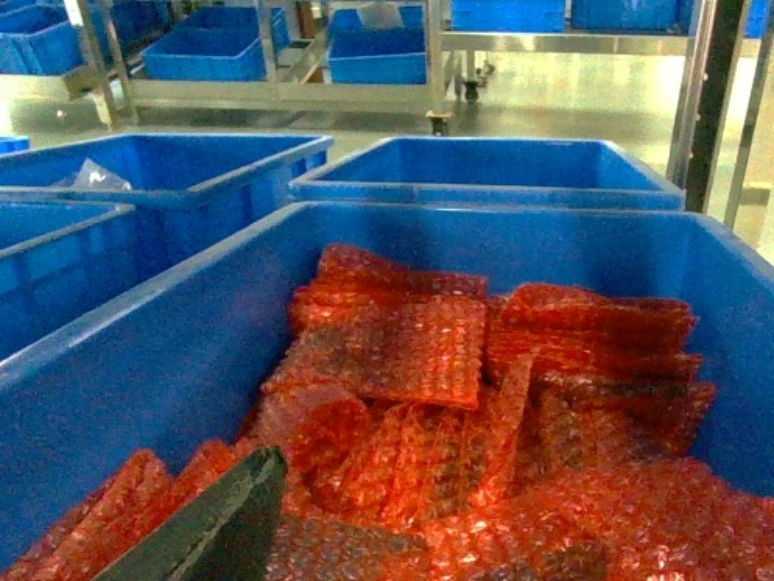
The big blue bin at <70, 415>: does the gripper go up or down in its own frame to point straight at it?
In the end effector's frame, pointing straight at the big blue bin at <70, 415> requires the gripper to move down.
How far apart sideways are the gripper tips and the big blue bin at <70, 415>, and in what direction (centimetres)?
The horizontal offset in the image from the tool tip to the big blue bin at <70, 415> is 18.1 cm to the left.
